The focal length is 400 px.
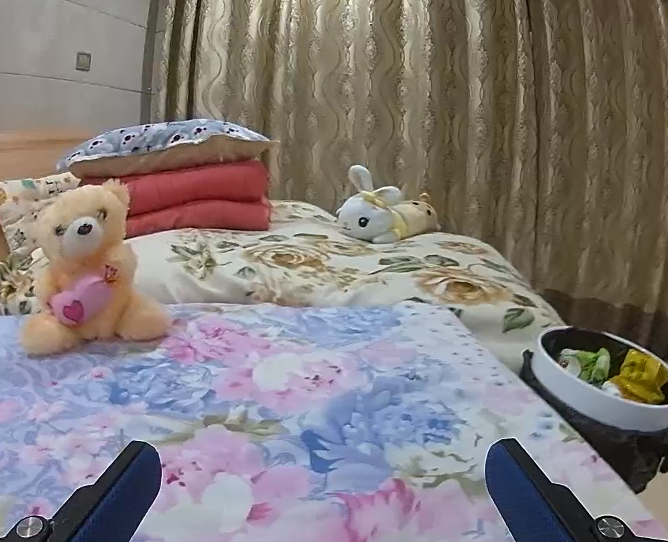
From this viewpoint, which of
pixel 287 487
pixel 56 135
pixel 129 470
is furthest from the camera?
pixel 56 135

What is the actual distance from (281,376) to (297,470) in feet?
0.478

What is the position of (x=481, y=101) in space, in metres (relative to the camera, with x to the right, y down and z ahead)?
(0.633, -0.751, 1.555)

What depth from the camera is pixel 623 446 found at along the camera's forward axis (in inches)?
10.87

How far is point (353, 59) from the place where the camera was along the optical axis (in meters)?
1.654

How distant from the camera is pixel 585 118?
1.479 meters

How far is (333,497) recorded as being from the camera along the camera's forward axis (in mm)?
236

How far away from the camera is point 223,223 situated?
1.027 metres

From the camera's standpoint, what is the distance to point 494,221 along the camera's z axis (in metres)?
1.703

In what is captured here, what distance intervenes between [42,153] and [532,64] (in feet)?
6.640

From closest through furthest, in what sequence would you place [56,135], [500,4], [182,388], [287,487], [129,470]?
1. [129,470]
2. [287,487]
3. [182,388]
4. [56,135]
5. [500,4]

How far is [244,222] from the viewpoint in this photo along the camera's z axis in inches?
41.28

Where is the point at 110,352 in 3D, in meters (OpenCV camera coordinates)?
(-0.270, 0.091, 0.425)

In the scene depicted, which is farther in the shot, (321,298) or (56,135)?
(56,135)

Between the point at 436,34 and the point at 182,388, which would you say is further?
the point at 436,34

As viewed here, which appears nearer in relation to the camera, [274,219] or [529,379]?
[529,379]

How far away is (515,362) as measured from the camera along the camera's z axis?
0.592 meters

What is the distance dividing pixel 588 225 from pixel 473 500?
5.792 ft

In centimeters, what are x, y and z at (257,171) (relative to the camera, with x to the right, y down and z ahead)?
(-20.9, -28.0, 108.7)

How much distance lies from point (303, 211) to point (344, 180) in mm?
435

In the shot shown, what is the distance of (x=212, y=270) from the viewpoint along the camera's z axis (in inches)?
29.62

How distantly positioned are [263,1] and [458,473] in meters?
2.064

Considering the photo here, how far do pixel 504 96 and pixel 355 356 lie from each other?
162.0 centimetres
